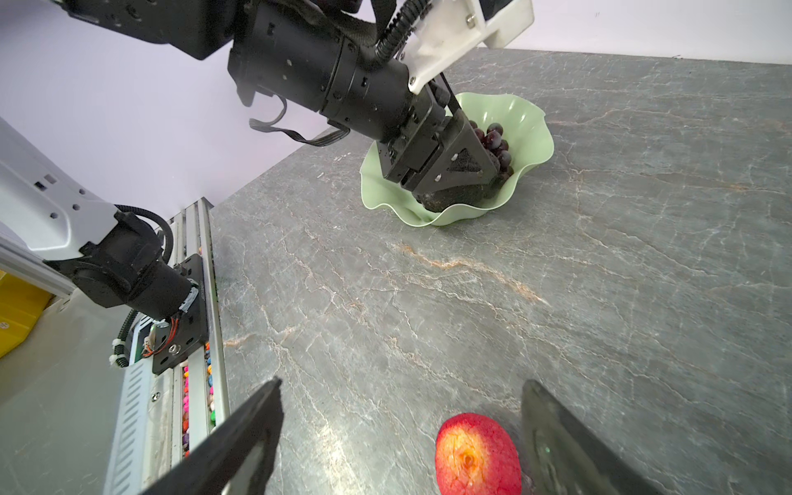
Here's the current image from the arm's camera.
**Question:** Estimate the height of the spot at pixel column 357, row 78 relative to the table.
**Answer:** About 191 millimeters

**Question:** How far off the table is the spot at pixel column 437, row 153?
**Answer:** About 129 millimeters

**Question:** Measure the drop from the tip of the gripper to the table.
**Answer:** About 150 millimeters

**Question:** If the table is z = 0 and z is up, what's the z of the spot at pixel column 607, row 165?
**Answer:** About 0 millimeters

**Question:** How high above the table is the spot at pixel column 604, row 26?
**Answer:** About 24 millimeters

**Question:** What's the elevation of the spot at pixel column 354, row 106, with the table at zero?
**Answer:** About 178 millimeters

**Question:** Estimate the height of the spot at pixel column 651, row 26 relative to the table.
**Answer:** About 25 millimeters

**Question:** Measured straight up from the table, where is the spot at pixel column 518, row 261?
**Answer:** About 0 millimeters

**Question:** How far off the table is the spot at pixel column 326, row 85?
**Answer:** About 197 millimeters

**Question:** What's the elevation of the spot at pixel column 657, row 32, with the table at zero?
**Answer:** About 17 millimeters

